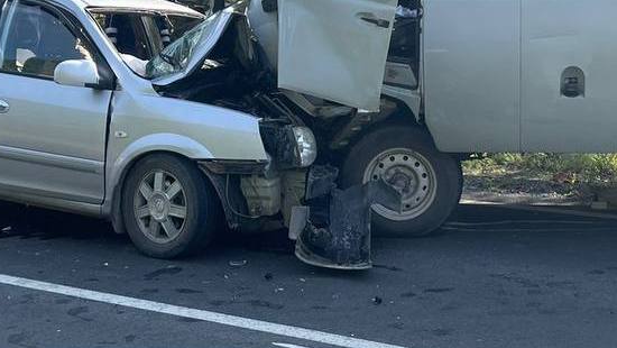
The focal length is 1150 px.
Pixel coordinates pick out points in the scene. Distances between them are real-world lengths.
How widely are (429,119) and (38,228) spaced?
3149 millimetres

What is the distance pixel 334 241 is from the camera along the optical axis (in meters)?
7.48

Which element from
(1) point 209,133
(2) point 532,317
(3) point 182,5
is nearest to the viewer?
(2) point 532,317

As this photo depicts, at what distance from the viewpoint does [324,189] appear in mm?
7767

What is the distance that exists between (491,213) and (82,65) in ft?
12.0

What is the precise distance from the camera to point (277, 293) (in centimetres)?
703

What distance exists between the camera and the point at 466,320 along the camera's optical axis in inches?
252

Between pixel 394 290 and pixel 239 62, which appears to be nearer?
pixel 394 290

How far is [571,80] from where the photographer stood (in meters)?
8.22

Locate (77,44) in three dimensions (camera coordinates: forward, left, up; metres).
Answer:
(8.36, 1.66, 0.94)

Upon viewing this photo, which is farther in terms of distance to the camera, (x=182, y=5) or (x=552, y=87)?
(x=182, y=5)

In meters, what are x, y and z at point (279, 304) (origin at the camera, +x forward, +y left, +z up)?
(6.78, 0.17, -0.77)

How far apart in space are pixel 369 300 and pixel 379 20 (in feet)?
7.87

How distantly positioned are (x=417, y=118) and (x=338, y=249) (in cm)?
154

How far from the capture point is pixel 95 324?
6.39 metres

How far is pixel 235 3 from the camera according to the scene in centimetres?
900

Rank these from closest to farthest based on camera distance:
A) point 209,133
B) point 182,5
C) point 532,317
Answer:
point 532,317
point 209,133
point 182,5

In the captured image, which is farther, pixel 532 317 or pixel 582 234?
pixel 582 234

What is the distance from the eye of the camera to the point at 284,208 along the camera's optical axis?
7813 mm

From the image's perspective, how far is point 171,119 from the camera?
306 inches

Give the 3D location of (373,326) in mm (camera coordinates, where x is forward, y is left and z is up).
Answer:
(6323, -357, -837)

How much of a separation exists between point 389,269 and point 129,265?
5.72 ft

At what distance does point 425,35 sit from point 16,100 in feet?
9.85
